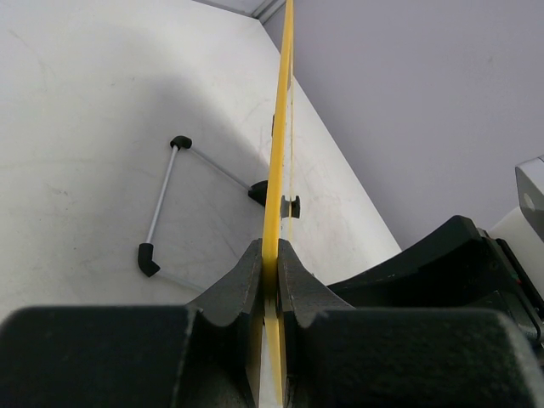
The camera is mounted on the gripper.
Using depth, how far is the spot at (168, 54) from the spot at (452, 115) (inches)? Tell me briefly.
I get 24.8 in.
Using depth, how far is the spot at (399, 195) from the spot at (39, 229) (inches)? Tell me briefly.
I get 31.1 in.
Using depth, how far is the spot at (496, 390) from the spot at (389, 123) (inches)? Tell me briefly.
I get 32.6 in.
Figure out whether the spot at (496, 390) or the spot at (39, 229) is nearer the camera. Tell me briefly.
It's the spot at (496, 390).
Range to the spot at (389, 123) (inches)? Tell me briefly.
I'd estimate 30.2 in.
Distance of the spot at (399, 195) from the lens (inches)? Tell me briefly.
About 32.3 in.
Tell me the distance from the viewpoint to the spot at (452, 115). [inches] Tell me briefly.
27.7 in.
